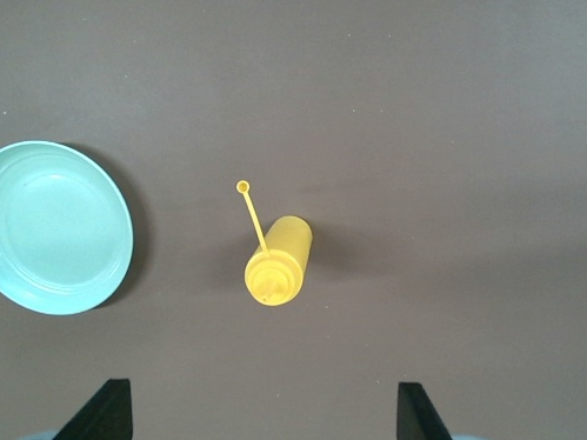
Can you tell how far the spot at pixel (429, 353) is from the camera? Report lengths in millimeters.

Approx. 518 mm

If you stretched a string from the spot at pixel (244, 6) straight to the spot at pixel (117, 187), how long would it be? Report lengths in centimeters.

Approx. 23.3 cm

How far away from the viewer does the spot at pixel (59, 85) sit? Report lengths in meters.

Approx. 0.498 m

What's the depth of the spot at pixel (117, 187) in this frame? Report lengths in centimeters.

Approx. 49.7 cm

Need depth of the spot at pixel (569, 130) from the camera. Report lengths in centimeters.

Approx. 45.4 cm

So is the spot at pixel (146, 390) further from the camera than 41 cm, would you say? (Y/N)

Y

